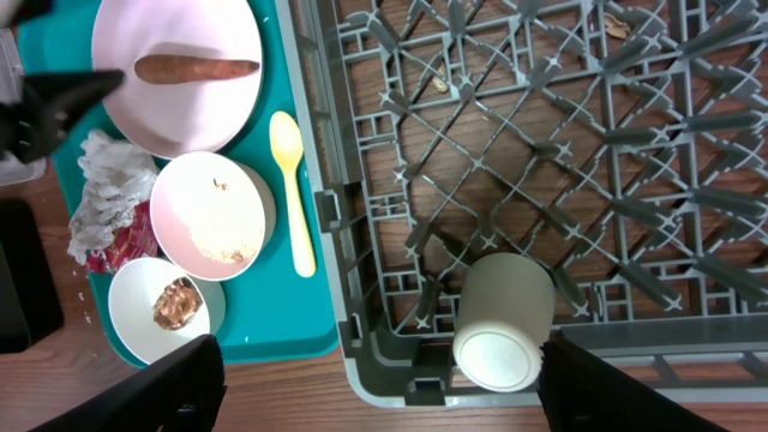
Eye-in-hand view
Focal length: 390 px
[request] Placing a thin print of this photo face up on a lightbox and looking down, which side would the white cup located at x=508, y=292 appear on: left or right?
[reply] Right
[request] Sorting detections by x ascending, would the grey rack located at x=619, y=196 come after or before an object sitting exactly at the image centre?
[reply] After
